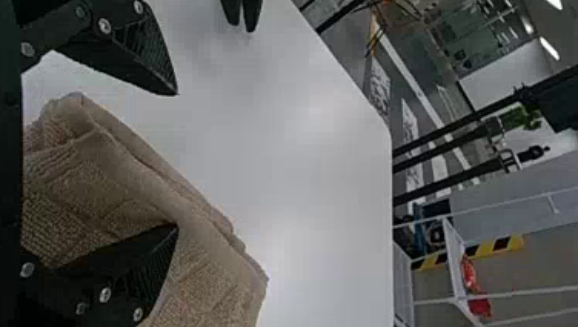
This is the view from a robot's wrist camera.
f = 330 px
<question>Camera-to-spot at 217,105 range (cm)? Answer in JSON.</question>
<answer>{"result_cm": 36.2}</answer>
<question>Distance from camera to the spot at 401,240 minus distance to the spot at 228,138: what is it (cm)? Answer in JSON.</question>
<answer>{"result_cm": 221.1}</answer>
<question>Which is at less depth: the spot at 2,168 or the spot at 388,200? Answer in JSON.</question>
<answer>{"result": "spot at 2,168"}</answer>
